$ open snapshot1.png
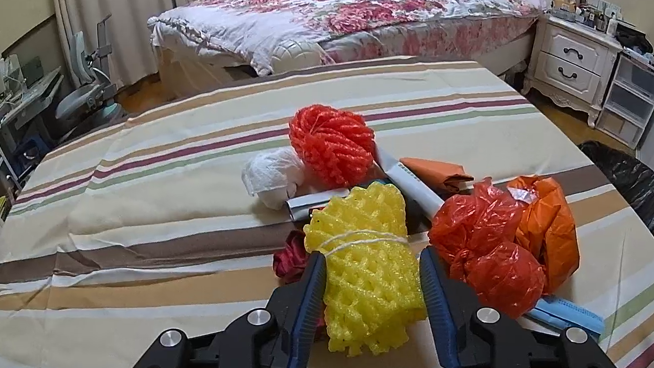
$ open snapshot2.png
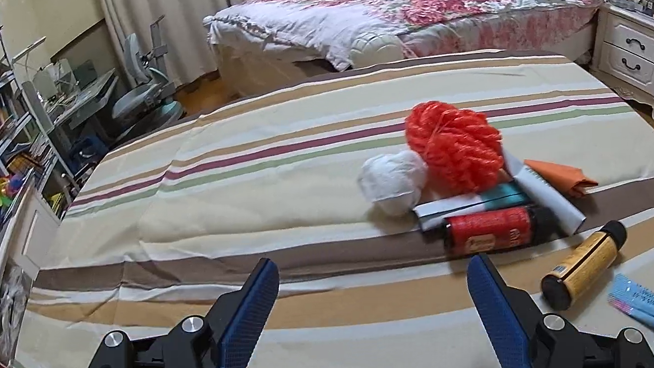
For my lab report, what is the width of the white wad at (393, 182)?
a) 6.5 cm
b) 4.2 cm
b)
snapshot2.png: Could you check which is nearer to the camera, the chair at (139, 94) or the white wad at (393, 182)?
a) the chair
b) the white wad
b)
